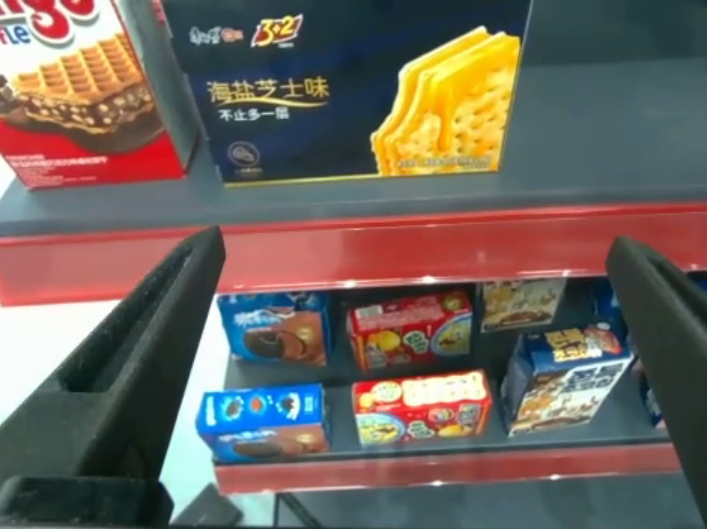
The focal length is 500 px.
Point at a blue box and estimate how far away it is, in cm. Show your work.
Location: (345, 87)
Edge pixels: (193, 92), (513, 92)
Size in pixels = 513 - 193 = 320 px
Real size: about 15.5 cm
Depth = focal length * real size / size in pixels = 500 * 15.5 / 320 = 24.2 cm
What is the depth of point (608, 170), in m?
0.29
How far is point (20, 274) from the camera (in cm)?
28.3
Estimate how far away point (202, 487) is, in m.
1.07
